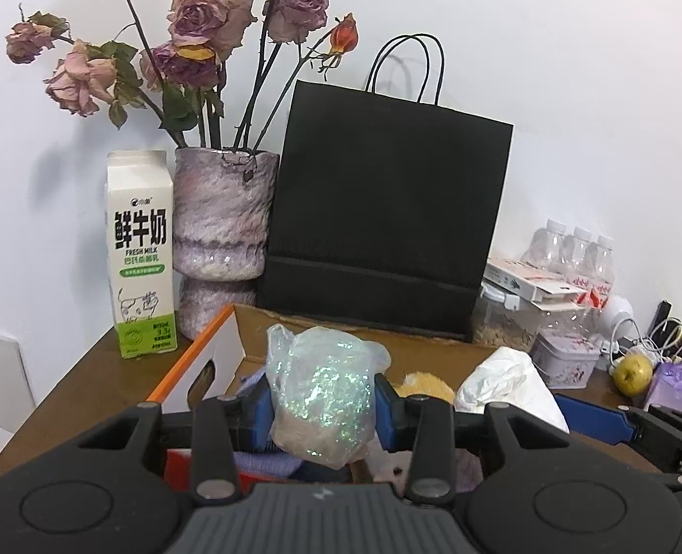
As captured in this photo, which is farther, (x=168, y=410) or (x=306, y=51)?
(x=306, y=51)

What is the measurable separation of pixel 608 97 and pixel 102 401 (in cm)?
82.8

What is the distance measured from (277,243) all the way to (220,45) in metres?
0.218

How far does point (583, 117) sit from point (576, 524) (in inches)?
24.68

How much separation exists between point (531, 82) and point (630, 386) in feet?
1.599

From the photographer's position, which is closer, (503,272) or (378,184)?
(378,184)

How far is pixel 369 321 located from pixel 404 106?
0.815ft

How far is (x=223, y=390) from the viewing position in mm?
345

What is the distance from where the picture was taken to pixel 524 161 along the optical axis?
48.4 centimetres

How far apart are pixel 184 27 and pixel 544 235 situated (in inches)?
21.20

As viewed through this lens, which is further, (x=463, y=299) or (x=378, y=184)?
(x=463, y=299)

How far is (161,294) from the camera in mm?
373

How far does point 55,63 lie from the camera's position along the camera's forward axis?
386mm

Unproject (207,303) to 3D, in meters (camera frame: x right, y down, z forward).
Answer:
(-0.157, 0.030, 0.410)

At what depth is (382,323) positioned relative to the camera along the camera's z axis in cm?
42.9

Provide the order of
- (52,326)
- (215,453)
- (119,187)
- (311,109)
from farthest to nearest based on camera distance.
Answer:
(52,326)
(311,109)
(119,187)
(215,453)

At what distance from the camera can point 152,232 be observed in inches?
13.55

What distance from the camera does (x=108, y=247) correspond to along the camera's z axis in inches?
12.64

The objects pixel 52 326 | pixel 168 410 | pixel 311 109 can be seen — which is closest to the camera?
pixel 168 410

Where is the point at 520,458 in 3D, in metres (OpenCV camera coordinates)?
(0.039, 0.039, 0.066)

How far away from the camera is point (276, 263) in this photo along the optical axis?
40.4 cm

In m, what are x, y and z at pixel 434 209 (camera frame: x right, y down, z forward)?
(0.103, -0.074, 0.389)

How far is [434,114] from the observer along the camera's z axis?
14.24 inches
